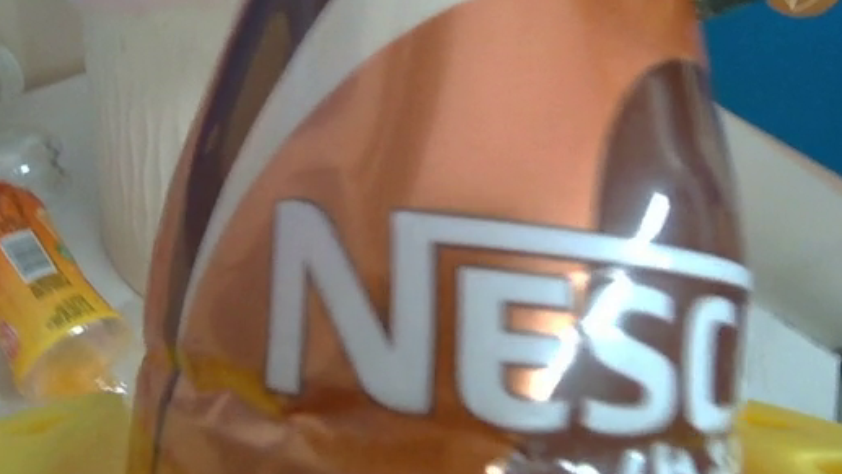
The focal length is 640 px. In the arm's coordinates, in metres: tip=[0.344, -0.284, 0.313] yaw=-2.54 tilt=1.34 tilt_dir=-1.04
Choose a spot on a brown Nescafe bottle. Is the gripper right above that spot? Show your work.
Brown Nescafe bottle: at (450, 292)
Going straight down, the gripper lands at: (394, 423)
Offset right in the picture ≈ -0.007 m, ignoring height (the point only appears right of the landing spot because of the viewpoint)
Offset up in the picture ≈ -0.011 m, ignoring height (the point only appears above the landing spot because of the viewpoint)
Picture right, in the arm's axes = (cos(yaw), sin(yaw)) = (cos(-2.54), sin(-2.54)) = (-0.824, -0.566)
Picture up, in the arm's axes = (-sin(yaw), cos(yaw)) = (0.566, -0.824)
Move = offset right × picture right + offset up × picture up = -0.007 × (-0.824, -0.566) + (-0.011) × (0.566, -0.824) = (0.000, 0.013) m
Goal = tip + move = (0.344, -0.284) + (0.000, 0.013) = (0.344, -0.271) m
Length of the move = √(0.000² + 0.013²) = 0.013 m
Lined up (within 0.02 m)? 0.013 < 0.02, so yes
